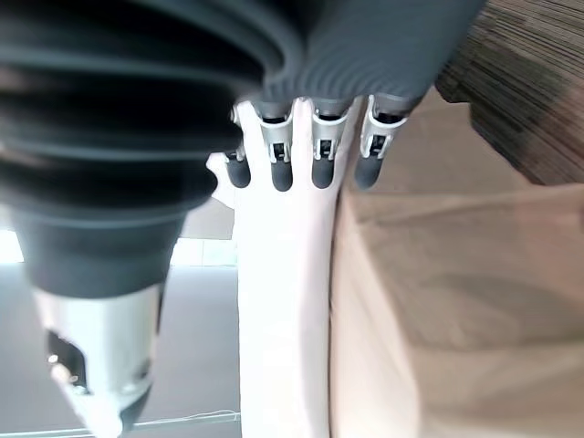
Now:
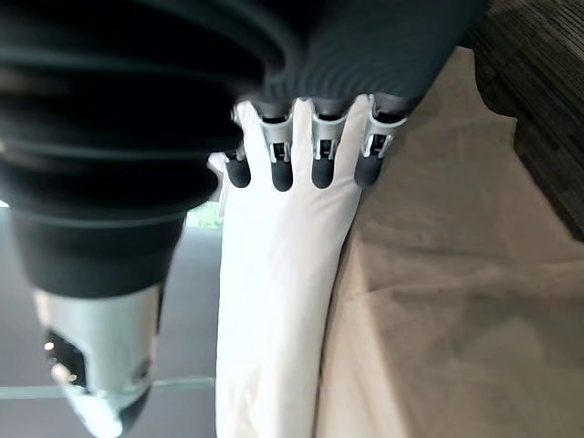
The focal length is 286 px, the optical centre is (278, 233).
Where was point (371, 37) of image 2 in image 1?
on the gripper
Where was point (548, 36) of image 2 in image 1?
[494, 45]
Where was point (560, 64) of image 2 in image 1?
[507, 63]
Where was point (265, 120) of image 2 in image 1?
on the gripper
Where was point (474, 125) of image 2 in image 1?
[432, 109]
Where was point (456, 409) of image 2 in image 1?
[435, 289]
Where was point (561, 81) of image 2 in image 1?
[510, 76]
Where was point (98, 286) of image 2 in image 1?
on the gripper
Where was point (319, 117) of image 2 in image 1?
on the gripper
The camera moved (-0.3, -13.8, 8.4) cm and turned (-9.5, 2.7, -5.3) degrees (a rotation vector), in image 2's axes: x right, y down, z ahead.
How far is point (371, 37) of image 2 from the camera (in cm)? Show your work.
Same point in image 1: it moves with the camera, so can't triangulate
Depth ≈ 6.9 cm
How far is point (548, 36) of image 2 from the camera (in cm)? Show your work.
Same point in image 1: (494, 45)
Lens distortion: too large to triangulate
Depth ≈ 61.9 cm
